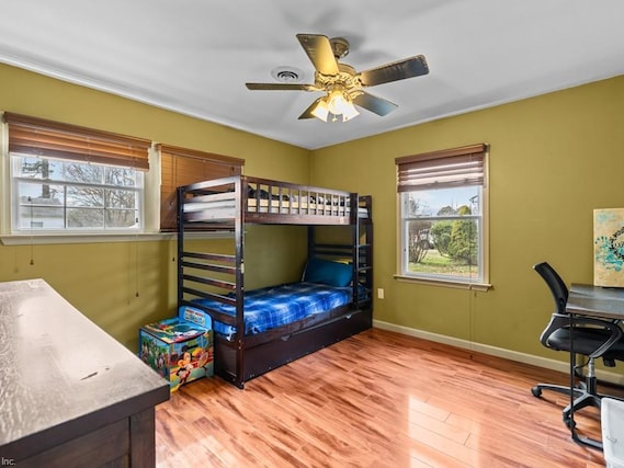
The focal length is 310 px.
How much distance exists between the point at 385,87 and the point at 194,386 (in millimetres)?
2999

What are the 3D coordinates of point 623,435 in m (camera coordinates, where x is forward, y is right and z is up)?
(1.47, 1.53, -0.99)

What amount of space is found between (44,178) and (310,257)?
2.96m

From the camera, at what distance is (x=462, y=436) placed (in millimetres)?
1895

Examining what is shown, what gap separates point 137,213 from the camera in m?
3.04

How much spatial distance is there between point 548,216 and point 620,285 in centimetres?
74

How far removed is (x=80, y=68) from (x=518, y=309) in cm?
425

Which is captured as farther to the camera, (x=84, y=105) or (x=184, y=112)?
(x=184, y=112)

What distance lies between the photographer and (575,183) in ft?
8.52

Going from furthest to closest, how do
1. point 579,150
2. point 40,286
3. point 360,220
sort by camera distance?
point 360,220, point 579,150, point 40,286

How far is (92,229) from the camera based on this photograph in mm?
2765

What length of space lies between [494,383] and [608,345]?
2.96 feet

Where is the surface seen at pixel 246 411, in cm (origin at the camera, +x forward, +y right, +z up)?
(222, -46, -126)

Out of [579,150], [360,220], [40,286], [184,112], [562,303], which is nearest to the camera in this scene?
[40,286]

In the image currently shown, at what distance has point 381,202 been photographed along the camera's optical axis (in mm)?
3899

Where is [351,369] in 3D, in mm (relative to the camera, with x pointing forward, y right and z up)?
(2817, 366, -1236)

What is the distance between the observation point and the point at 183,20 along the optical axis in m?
1.88

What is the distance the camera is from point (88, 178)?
2769 millimetres

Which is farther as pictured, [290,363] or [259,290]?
[259,290]

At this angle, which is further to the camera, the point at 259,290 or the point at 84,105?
the point at 259,290

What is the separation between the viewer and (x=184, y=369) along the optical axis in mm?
2578

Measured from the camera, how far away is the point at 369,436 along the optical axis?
6.31 feet

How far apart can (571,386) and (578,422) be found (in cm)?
36
